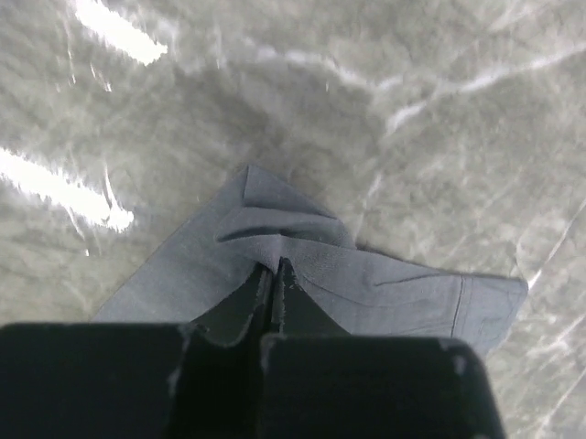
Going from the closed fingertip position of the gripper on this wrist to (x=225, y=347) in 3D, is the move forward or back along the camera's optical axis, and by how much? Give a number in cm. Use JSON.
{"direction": "back", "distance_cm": 10.8}

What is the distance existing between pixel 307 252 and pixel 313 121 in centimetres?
6.0

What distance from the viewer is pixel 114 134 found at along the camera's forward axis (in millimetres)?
134

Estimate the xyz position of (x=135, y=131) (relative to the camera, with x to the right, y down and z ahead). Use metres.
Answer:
(-0.059, -0.034, 0.135)

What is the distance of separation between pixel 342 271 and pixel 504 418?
0.646ft

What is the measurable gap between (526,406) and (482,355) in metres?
0.081

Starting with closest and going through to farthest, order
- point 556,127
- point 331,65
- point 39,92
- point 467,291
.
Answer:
point 39,92, point 331,65, point 556,127, point 467,291

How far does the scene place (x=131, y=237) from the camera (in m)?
0.148

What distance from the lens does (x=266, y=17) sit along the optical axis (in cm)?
13.2

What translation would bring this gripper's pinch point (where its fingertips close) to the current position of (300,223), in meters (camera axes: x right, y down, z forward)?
(0.010, -0.017, 0.012)

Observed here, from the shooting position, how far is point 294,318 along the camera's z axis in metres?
0.083

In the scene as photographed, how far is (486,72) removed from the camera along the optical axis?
0.530 ft

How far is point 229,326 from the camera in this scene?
0.077 meters

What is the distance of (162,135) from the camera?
13.8 centimetres

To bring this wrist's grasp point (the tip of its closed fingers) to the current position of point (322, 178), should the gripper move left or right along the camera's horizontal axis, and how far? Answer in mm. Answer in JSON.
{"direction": "right", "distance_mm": 20}

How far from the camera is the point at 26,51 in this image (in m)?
0.118

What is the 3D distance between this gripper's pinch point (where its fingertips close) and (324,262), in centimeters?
3.3

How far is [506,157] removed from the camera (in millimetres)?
181

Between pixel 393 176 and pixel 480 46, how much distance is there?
67mm

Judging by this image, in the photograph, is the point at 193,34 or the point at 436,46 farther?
the point at 436,46

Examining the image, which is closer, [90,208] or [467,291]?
[90,208]

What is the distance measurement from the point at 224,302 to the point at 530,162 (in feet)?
0.581

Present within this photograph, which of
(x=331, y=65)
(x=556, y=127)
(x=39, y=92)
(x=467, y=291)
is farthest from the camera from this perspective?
(x=467, y=291)

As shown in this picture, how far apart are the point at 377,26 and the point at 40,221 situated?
0.505 feet

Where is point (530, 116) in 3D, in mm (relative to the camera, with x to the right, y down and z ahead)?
(118, -52, 176)

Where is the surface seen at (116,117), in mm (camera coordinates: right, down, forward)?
(-65, -39, 132)

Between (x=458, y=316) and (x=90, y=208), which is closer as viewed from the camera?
(x=90, y=208)
